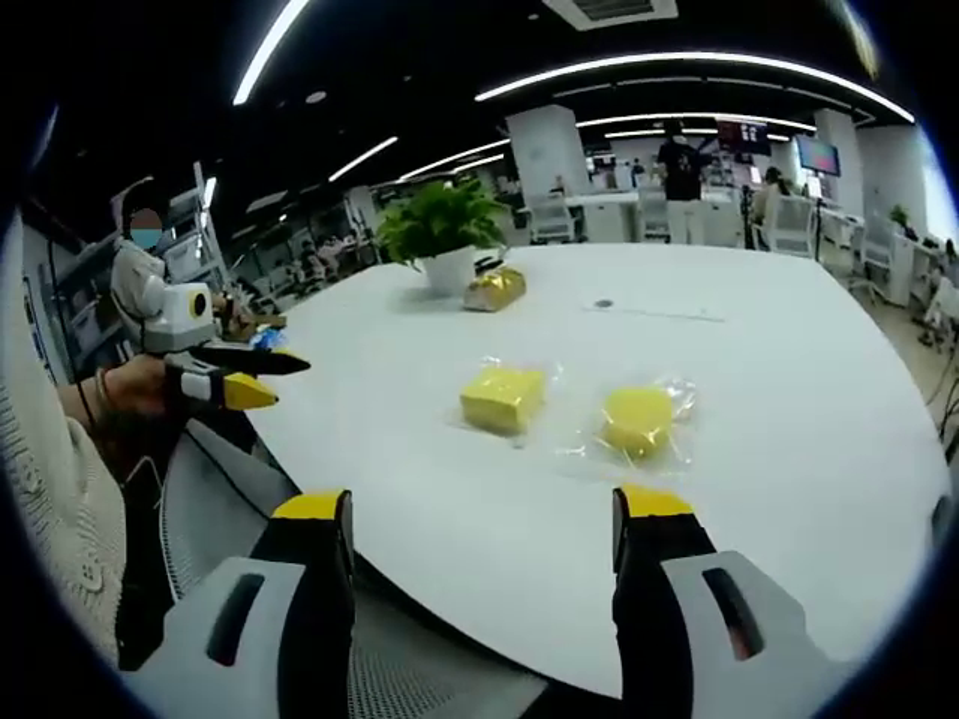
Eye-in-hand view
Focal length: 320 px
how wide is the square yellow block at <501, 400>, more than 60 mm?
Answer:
yes
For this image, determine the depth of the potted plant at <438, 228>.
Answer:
Estimated at 737 mm.
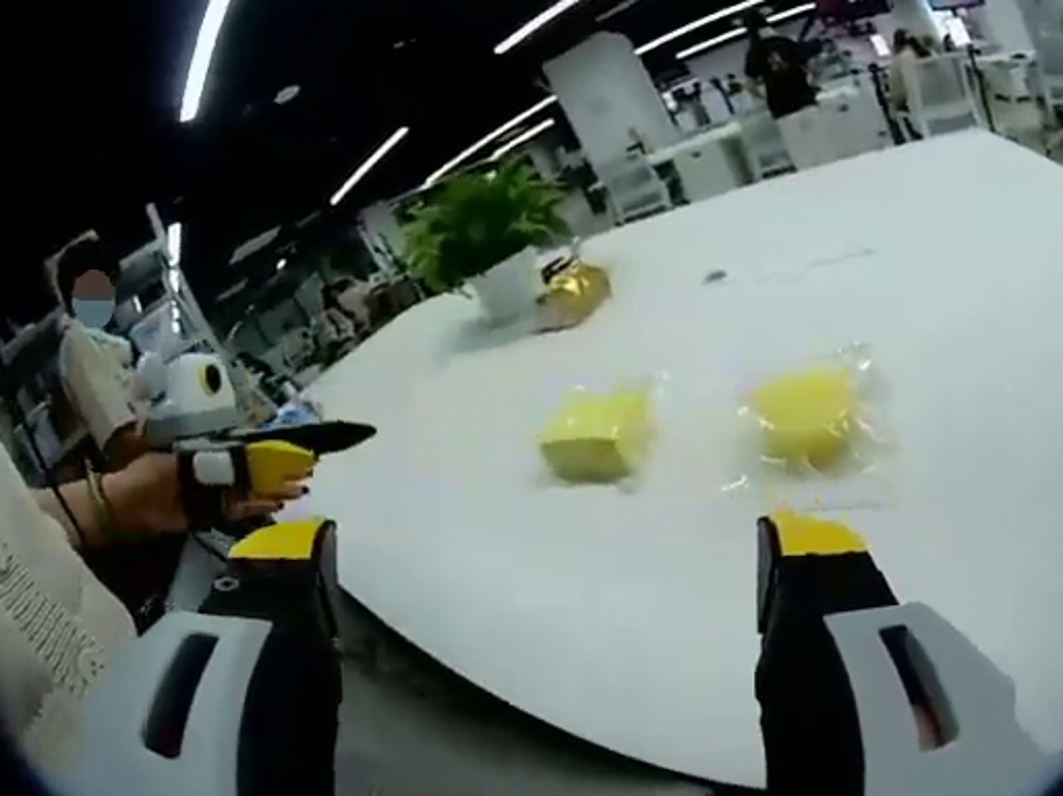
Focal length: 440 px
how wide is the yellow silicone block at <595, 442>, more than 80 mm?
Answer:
yes
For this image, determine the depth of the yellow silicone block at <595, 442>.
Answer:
Estimated at 358 mm.
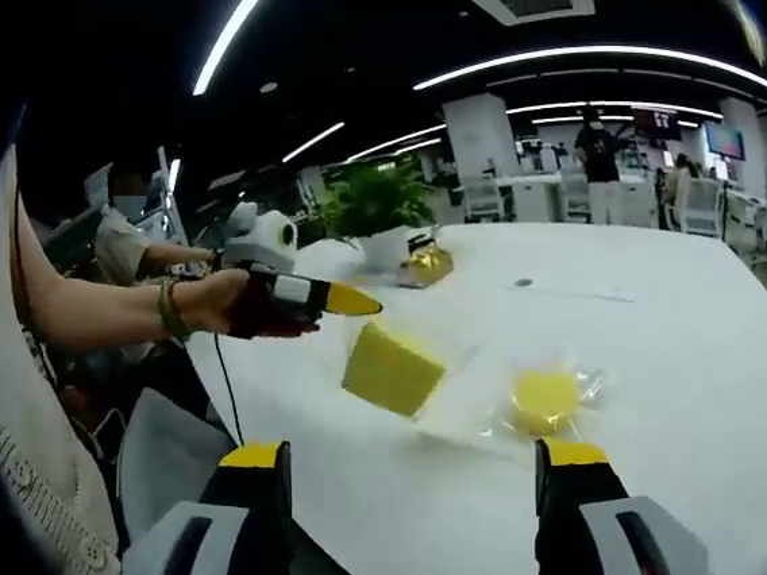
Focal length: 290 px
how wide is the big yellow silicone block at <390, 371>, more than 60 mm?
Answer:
yes
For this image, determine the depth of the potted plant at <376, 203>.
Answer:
Estimated at 763 mm.
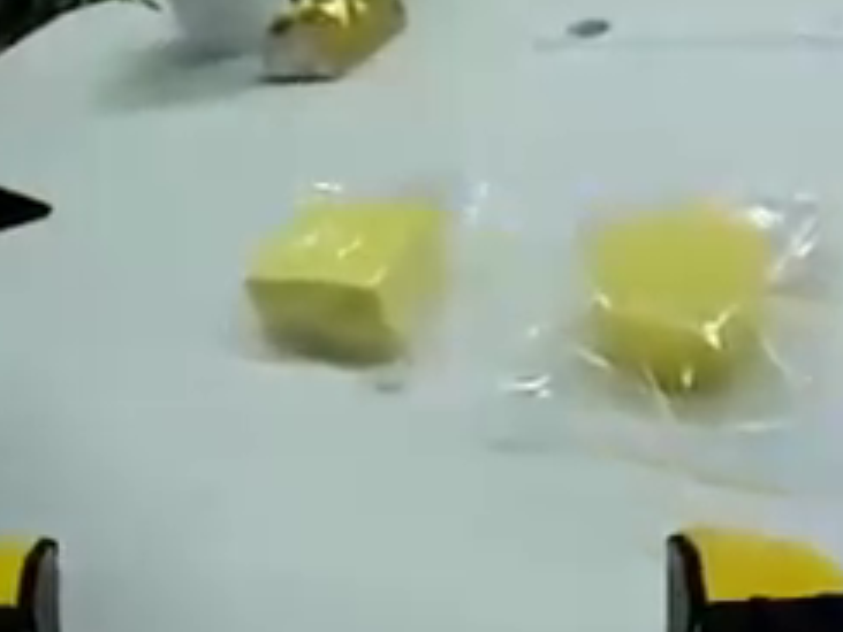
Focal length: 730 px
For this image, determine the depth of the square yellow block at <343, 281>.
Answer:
Estimated at 343 mm.
